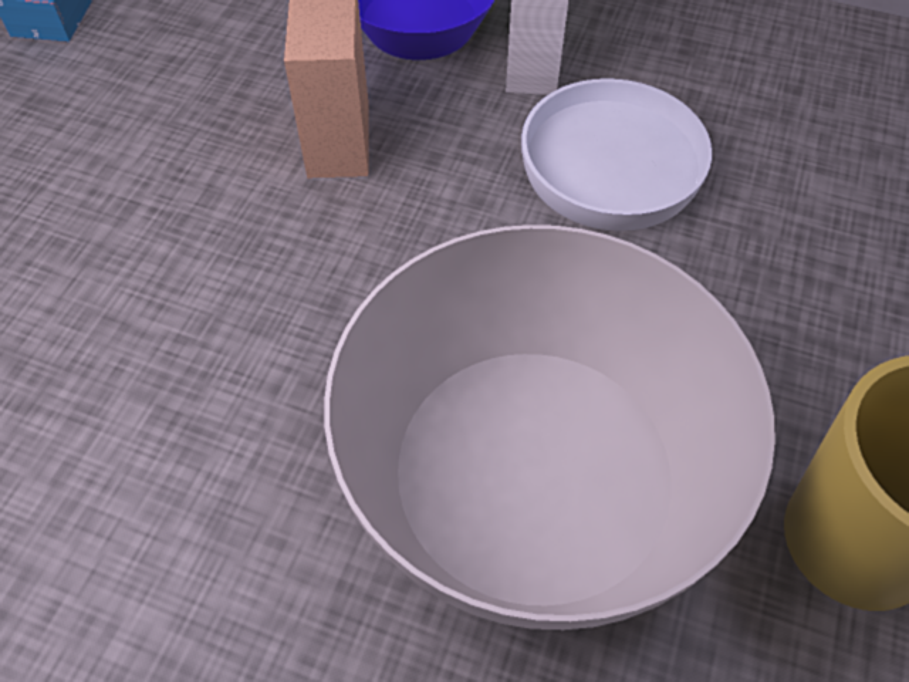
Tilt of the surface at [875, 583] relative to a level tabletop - 85 degrees
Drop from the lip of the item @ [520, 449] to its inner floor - 8 cm
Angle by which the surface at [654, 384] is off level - 62 degrees
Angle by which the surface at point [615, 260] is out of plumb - 8 degrees
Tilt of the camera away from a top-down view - 33 degrees
